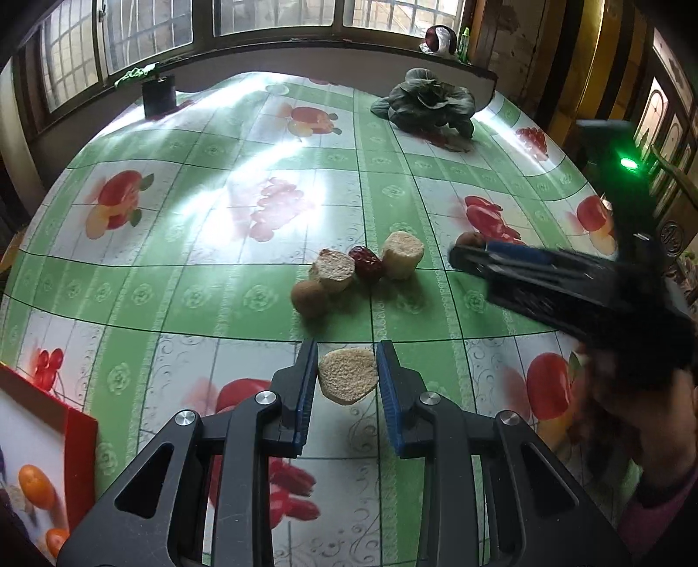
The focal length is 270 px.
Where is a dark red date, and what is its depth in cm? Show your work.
Pixel: (367, 261)
Edge pixels: (352, 247), (378, 279)
Apparent size = √((378 − 352)² + (279 − 247)²) = 41 px
Real size ≈ 2.8 cm
Depth = focal length × real size / apparent size = 270 × 2.8 / 41 = 18.4 cm
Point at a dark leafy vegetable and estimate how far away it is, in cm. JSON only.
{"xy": [430, 102], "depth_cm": 33.8}
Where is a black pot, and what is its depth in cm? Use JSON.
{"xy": [159, 93], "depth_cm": 25.6}
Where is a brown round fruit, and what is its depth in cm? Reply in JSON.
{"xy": [308, 298], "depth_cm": 15.4}
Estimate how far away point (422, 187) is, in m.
0.267
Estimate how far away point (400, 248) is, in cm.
17.2
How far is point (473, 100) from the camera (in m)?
0.348
